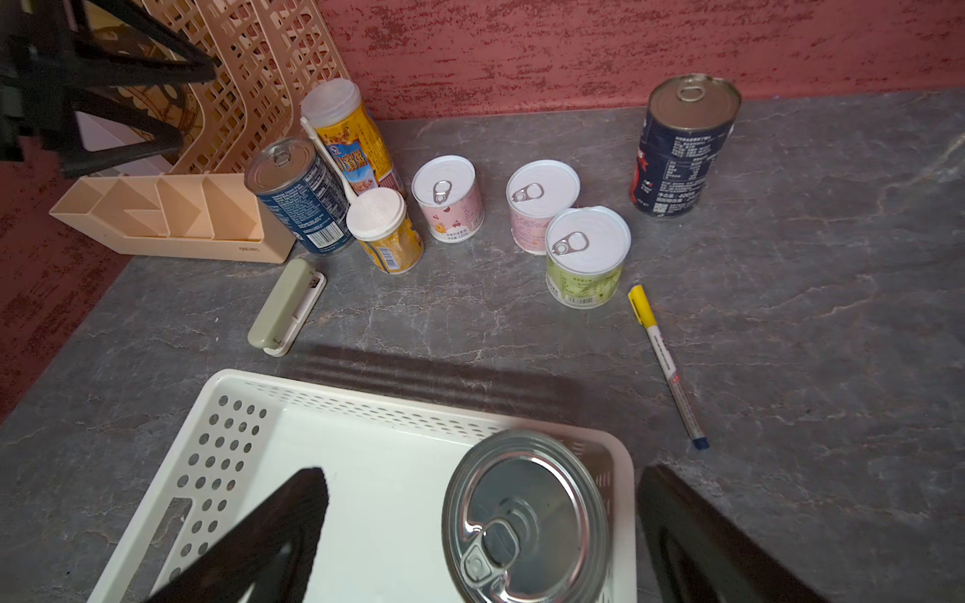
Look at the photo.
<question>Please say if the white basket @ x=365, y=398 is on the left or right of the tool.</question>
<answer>Left.</answer>
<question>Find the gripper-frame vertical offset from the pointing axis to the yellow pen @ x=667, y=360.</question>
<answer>The up/down move of the end effector in its own frame that lines it up with the yellow pen @ x=667, y=360 is 9.2 cm down.</answer>
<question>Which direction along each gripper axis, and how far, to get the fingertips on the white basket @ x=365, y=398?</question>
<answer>Go 8.7 cm left, 9.3 cm down and 13.6 cm forward.</answer>
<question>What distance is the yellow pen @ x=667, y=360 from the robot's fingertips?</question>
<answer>26.2 cm, roughly.</answer>
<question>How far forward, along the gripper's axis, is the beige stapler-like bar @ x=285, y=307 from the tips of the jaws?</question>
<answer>26.8 cm in the pointing direction.</answer>
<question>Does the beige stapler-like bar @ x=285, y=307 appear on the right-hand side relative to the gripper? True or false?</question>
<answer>false</answer>
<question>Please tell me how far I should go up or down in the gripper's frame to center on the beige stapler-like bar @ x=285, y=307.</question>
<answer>Move the gripper 9.2 cm down.</answer>
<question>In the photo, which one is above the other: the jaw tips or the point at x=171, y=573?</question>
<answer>In the photo, the jaw tips are above the point at x=171, y=573.</answer>
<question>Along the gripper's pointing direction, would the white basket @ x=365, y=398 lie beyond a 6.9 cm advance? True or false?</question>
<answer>true</answer>
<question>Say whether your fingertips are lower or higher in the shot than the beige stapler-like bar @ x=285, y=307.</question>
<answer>The fingertips are lower in the shot.</answer>
